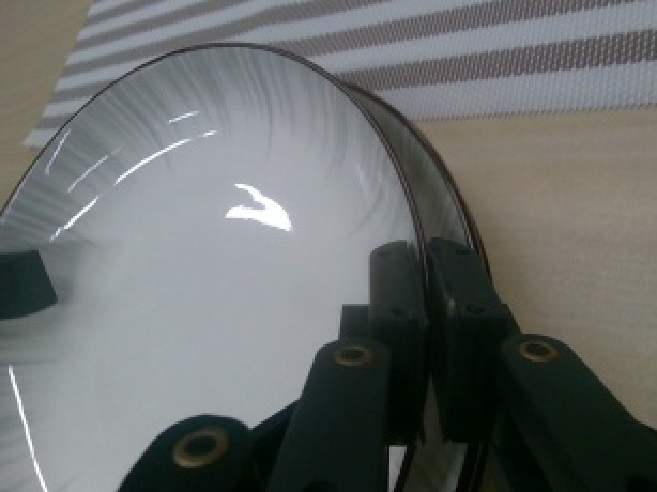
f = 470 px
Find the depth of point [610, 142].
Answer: Around 13.0 centimetres
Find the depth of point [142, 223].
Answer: Around 20.0 centimetres
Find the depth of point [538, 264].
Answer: Around 13.2 centimetres
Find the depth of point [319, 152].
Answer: Around 16.2 centimetres
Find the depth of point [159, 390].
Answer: Around 18.5 centimetres
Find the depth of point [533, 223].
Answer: Around 13.6 centimetres
